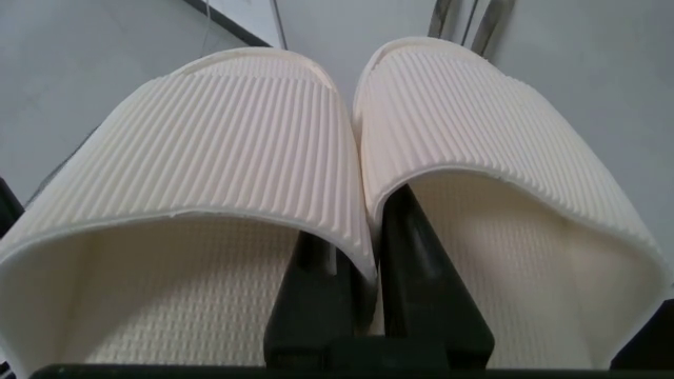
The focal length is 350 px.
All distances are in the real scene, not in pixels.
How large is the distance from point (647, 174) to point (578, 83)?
101mm

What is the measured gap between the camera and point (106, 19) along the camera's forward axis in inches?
57.44

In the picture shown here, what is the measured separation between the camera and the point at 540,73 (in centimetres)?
29.5

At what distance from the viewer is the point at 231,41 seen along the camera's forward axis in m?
1.332

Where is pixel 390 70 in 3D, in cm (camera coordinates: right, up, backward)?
(2.3, 4.9, -14.4)

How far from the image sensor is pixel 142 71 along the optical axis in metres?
1.326

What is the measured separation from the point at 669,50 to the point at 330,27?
0.341m

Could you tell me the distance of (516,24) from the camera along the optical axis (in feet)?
0.926

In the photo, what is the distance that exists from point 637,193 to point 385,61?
30.2cm

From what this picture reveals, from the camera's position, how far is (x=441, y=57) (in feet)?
0.494

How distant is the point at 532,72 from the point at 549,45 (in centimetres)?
2.8

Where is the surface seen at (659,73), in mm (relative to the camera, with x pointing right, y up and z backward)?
(229, 80, -239)

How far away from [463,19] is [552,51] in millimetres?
80

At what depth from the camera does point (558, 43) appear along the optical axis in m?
0.270

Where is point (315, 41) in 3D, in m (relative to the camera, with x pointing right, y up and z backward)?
(-0.028, 0.210, -0.492)

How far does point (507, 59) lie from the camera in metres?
0.308

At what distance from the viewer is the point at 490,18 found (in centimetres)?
29.3
